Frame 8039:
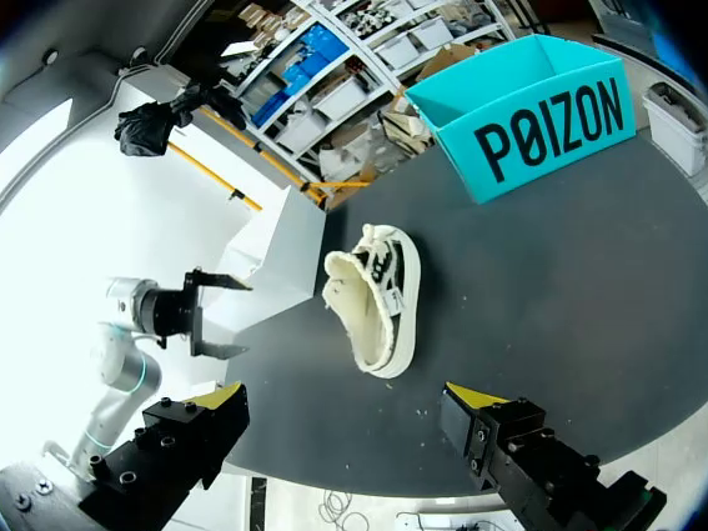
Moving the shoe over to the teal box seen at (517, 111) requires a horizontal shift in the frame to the right.
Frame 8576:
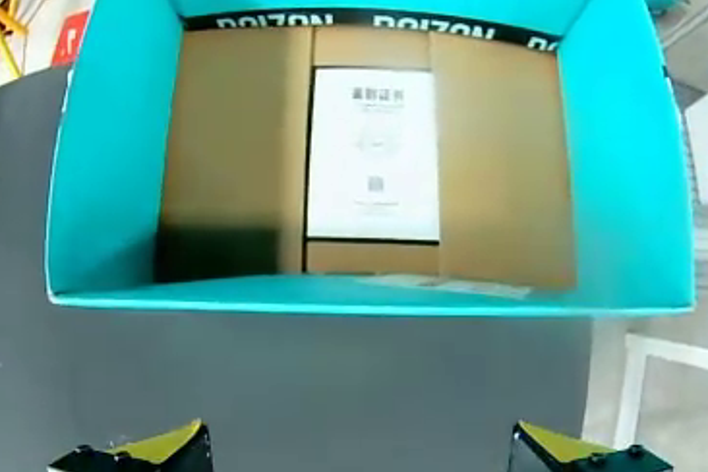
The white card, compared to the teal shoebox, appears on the right side in the image.
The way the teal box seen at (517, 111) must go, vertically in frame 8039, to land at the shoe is down.
